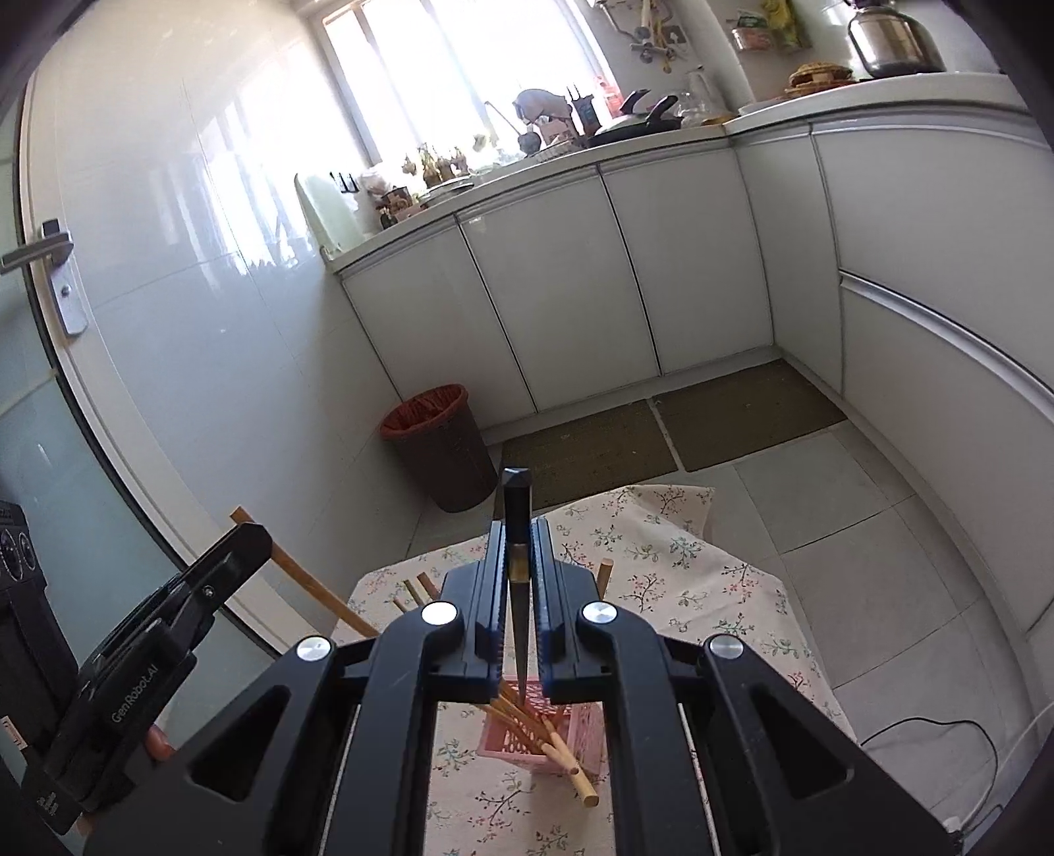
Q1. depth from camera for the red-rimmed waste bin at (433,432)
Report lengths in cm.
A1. Along the camera's viewing axis, the red-rimmed waste bin at (433,432) is 98.5 cm out.

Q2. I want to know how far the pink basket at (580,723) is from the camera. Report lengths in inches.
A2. Looking through the camera, the pink basket at (580,723) is about 9.6 in away.

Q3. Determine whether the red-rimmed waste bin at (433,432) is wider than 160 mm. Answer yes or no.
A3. Yes

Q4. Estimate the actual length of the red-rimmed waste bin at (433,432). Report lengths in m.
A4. Tip to tip, the red-rimmed waste bin at (433,432) measures about 0.362 m.

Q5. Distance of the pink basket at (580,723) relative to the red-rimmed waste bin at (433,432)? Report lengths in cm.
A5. In the real scene, the red-rimmed waste bin at (433,432) and the pink basket at (580,723) are separated by 81.5 cm, point to point.

